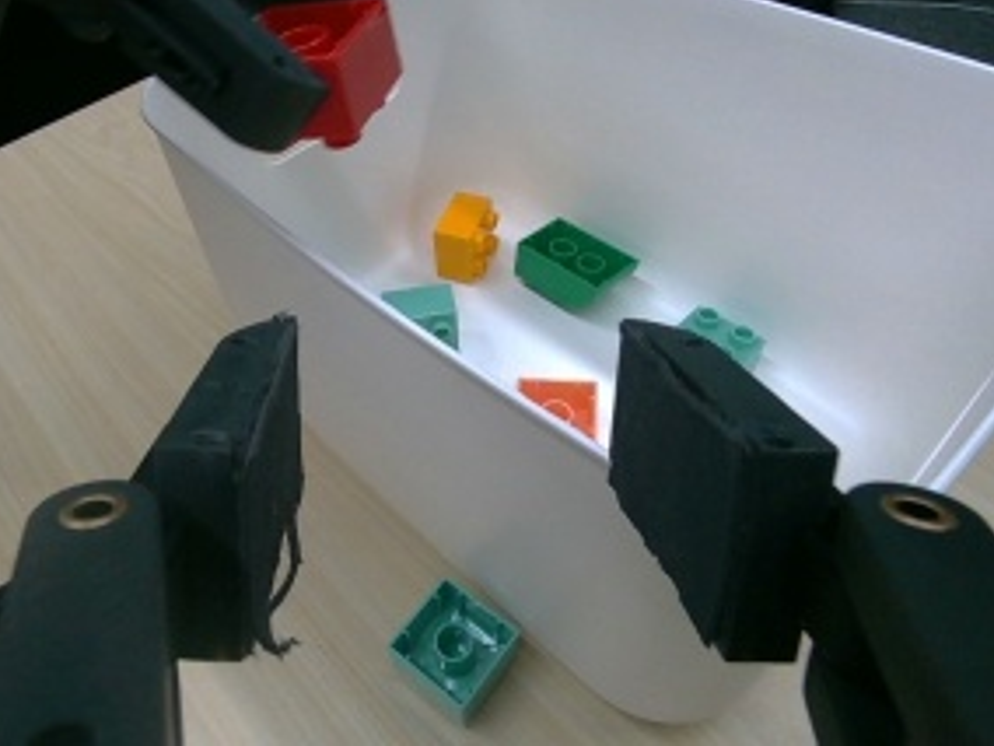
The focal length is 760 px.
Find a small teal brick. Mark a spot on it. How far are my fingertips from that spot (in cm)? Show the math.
Where the fingertips would meet: pixel (454, 369), depth ~ 11.2 cm
Small teal brick: pixel (453, 646), depth ~ 25.9 cm
Ahead = object depth - fingertip depth = 25.9 - 11.2 = 14.7 cm
Right of the fingertips ~ 1.1 cm
Down from the fingertips ~ 10.3 cm
Total distance = sqrt(ahead**2 + right**2 + down**2) = sqrt(14.7**2 + 1.1**2 + 10.3**2) = 18.0 cm
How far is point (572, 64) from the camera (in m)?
0.33
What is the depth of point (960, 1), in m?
1.73
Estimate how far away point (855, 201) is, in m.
0.27
